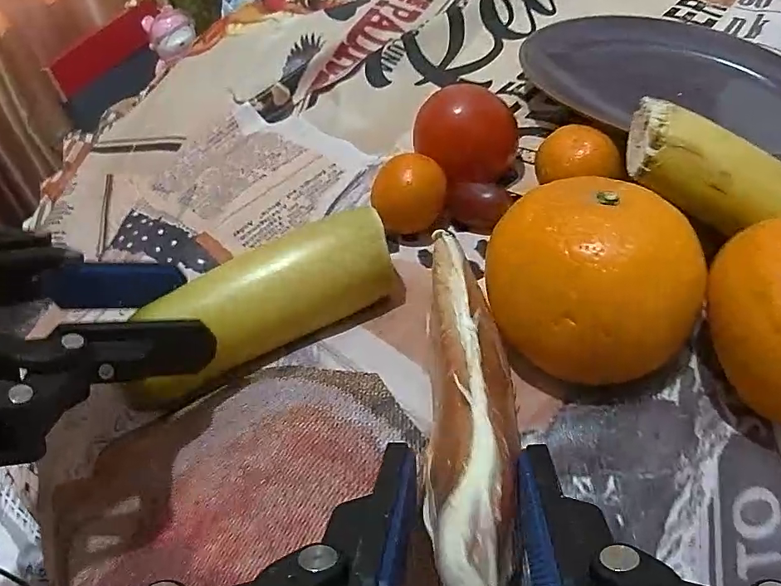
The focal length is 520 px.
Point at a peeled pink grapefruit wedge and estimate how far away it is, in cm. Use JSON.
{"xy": [473, 402], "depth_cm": 9.9}
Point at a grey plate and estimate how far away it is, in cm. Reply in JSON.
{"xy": [685, 79], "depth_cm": 25.7}
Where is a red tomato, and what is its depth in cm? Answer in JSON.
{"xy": [466, 130], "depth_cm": 20.3}
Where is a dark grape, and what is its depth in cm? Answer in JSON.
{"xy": [481, 201], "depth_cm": 20.1}
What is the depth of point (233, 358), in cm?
16.5
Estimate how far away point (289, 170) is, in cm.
25.1
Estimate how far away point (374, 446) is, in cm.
14.7
